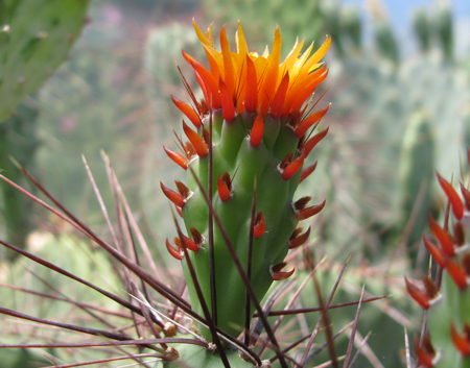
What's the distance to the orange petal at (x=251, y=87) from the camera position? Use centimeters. About 13.8 centimeters from the camera.
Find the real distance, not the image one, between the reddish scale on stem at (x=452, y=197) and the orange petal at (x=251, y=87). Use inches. It comes to 1.8 inches.
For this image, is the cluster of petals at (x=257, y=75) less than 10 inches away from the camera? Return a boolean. true
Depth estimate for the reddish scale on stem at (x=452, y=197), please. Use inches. The reddish scale on stem at (x=452, y=197) sits about 4.9 inches away.
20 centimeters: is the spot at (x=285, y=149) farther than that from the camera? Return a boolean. false
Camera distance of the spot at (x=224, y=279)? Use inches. Roughly 5.7 inches from the viewpoint.
